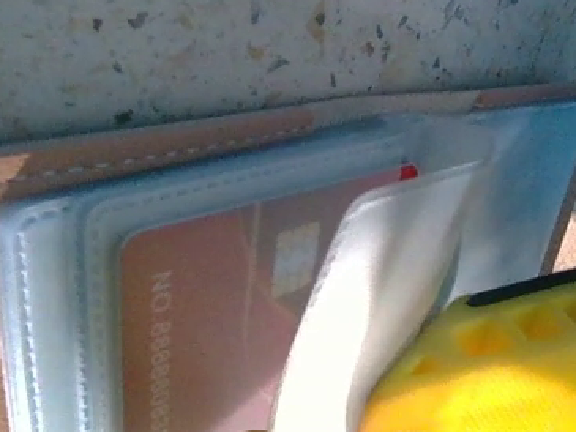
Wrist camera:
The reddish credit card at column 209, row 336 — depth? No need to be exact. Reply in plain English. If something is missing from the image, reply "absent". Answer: Estimated at 95mm.
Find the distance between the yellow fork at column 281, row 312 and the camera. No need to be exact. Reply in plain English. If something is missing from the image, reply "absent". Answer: absent
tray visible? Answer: No.
